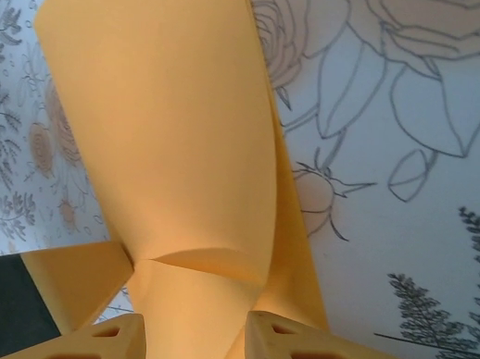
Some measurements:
Query: Distance from the end of the fingers to the orange-yellow paper sheet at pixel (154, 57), please. Answer in a sentence.
Result: From the fingertips, the distance to the orange-yellow paper sheet comes to 7.9 cm.
